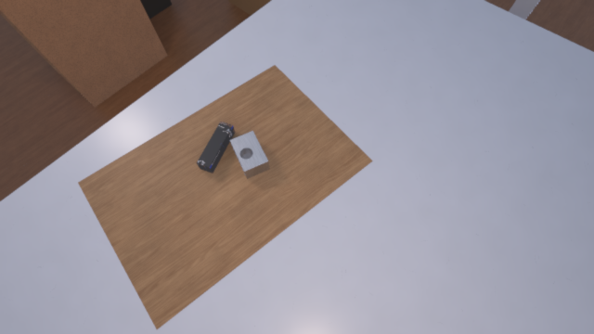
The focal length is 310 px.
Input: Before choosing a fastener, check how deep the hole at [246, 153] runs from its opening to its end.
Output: 22 mm
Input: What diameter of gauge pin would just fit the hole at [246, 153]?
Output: 25 mm
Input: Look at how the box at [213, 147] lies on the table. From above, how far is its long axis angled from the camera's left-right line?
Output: 69°
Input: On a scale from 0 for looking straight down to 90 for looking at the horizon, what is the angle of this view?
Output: 26°
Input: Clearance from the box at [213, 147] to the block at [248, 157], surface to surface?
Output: 14 mm
